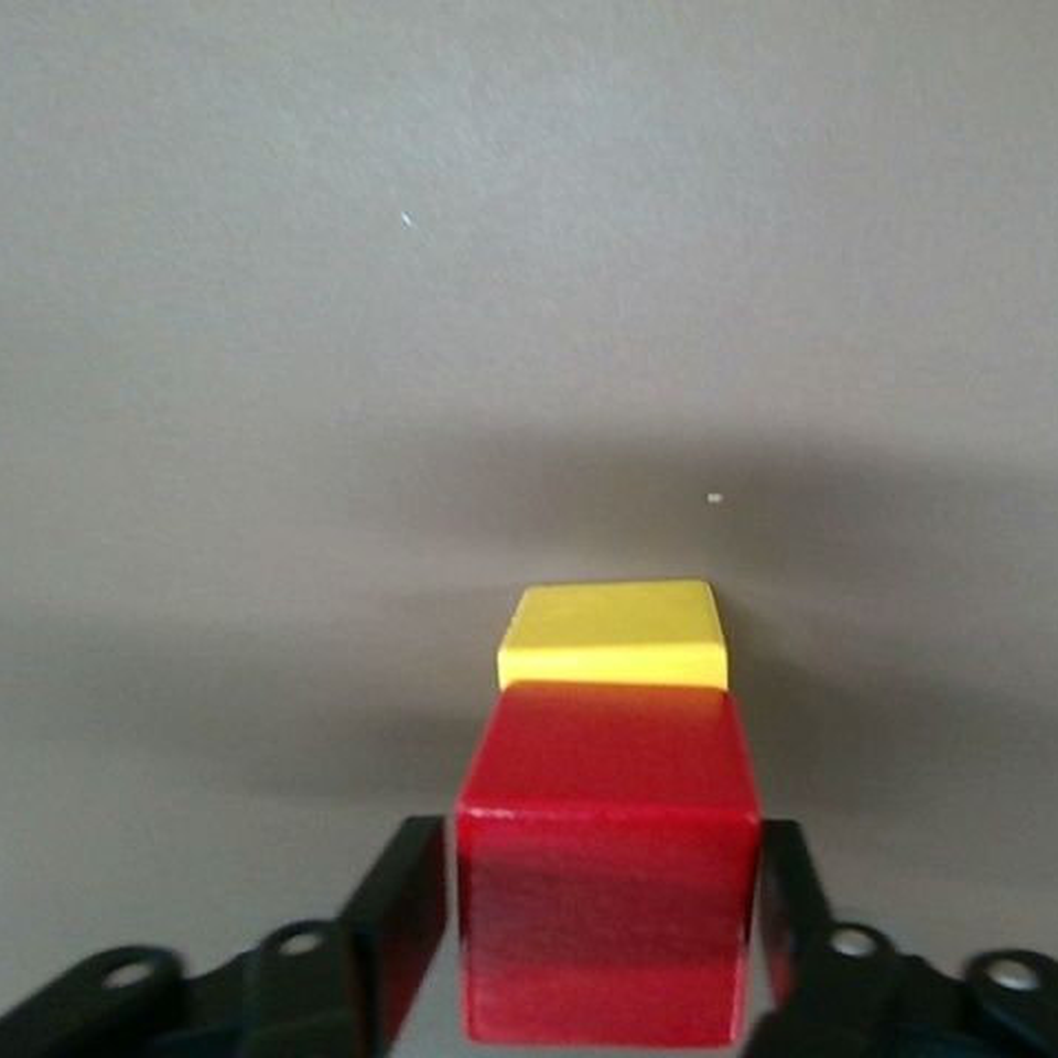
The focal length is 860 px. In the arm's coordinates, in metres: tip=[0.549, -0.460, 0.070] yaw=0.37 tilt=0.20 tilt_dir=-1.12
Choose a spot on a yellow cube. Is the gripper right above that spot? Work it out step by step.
Yellow cube: pixel (616, 635)
Going straight down, the gripper lands at: (601, 861)
Gap right in the image: about 0.004 m
Gap up in the image: about 0.032 m
Image right, in the arm's axes = (cos(yaw), sin(yaw)) = (cos(0.37), sin(0.37)) = (0.932, 0.362)
Image up, in the arm's axes = (-sin(yaw), cos(yaw)) = (-0.362, 0.932)
Move = gap right * image right + gap up * image up = 0.004 * (0.932, 0.362) + 0.032 * (-0.362, 0.932) = (-0.008, 0.031) m
Target = tip + move = (0.549, -0.460) + (-0.008, 0.031) = (0.541, -0.429) m
Length of the move = sqrt((-0.008)^2 + 0.031^2) = 0.032 m
Lined up (within 0.02 m)? 0.032 >= 0.02, so no
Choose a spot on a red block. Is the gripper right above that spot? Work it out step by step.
Red block: pixel (607, 891)
Going straight down, the gripper lands at: (601, 861)
Gap right in the image: about 0.003 m
Gap up in the image: about 0.014 m (measured in the arm's xy plane; from this camera angle, the point appears below the landing spot)
Image right, in the arm's axes = (cos(yaw), sin(yaw)) = (cos(0.37), sin(0.37)) = (0.932, 0.362)
Image up, in the arm's axes = (-sin(yaw), cos(yaw)) = (-0.362, 0.932)
Move = gap right * image right + gap up * image up = 0.003 * (0.932, 0.362) + 0.014 * (-0.362, 0.932) = (-0.002, 0.014) m
Target = tip + move = (0.549, -0.460) + (-0.002, 0.014) = (0.547, -0.446) m
Length of the move = sqrt((-0.002)^2 + 0.014^2) = 0.014 m
Lined up (within 0.02 m)? 0.014 < 0.02, so yes
